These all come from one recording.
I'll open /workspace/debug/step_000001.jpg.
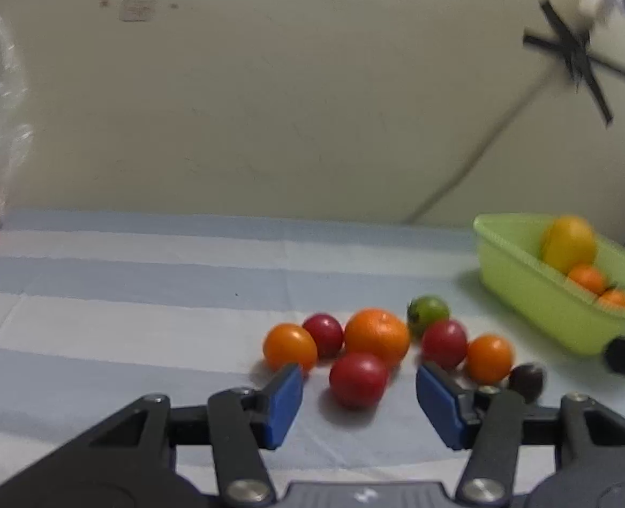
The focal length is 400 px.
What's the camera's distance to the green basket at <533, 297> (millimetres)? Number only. 267
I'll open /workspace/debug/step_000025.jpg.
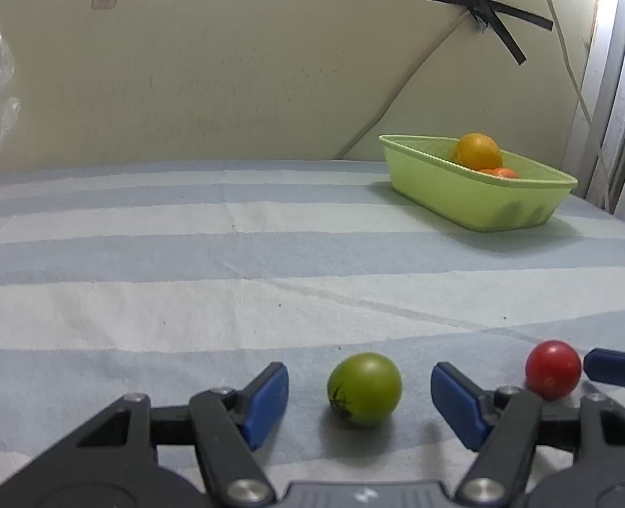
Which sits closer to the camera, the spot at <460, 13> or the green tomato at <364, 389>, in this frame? green tomato at <364, 389>
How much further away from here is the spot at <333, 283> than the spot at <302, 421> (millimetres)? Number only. 88
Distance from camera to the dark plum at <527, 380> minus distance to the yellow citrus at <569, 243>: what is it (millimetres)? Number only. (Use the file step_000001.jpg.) -126
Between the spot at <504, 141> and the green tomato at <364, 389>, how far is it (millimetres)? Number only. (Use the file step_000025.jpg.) 568
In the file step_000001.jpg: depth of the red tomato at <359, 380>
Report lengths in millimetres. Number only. 189
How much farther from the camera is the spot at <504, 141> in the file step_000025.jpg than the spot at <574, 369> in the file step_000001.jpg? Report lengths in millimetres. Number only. 338
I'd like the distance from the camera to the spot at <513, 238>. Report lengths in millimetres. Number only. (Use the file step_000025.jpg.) 318
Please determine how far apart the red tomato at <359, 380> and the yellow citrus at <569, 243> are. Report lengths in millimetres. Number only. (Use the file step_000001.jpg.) 271
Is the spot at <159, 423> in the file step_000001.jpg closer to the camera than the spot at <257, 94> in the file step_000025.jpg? yep
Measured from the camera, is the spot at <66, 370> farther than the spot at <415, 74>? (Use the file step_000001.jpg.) nope
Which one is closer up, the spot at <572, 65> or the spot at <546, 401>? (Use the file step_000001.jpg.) spot at <546, 401>
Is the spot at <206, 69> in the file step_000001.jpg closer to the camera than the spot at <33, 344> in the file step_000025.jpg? nope
